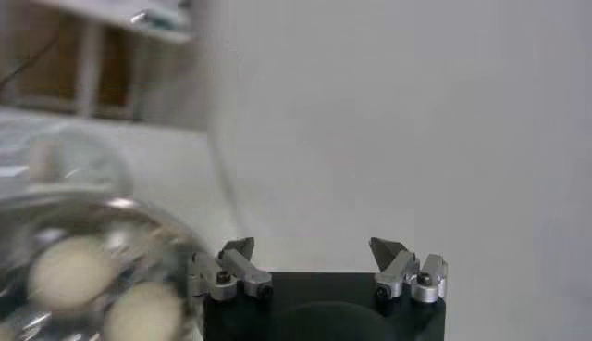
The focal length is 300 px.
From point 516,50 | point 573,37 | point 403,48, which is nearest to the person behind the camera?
point 573,37

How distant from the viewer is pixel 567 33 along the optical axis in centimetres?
26.6

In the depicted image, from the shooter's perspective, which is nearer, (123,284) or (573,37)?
(573,37)

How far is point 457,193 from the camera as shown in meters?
0.337

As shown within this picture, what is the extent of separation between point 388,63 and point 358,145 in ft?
0.411

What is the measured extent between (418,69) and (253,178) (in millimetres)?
454

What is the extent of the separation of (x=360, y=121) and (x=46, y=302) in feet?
1.445

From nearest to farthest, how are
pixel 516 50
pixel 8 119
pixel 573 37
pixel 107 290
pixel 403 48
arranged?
pixel 573 37, pixel 516 50, pixel 107 290, pixel 403 48, pixel 8 119

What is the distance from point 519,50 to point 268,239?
53.6 centimetres

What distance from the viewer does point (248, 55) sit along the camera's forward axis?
0.748m

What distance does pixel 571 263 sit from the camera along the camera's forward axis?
0.254m

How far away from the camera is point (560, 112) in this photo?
267 millimetres

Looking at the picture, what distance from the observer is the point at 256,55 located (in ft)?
2.382

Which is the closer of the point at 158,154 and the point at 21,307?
the point at 21,307

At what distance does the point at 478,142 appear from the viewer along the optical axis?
32.1 centimetres

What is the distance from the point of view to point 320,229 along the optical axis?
53.0cm

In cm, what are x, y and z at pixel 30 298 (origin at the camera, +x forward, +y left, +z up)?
(31.5, 28.2, -13.3)

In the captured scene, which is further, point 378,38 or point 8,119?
point 8,119

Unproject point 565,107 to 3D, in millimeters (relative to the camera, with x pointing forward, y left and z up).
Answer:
(264, -234, 56)

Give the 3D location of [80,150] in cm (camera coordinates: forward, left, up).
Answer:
(59.9, 43.6, 4.3)

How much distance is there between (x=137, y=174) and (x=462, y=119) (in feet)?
1.965

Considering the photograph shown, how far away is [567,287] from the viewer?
0.255 meters

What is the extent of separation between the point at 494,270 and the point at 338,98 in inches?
13.04
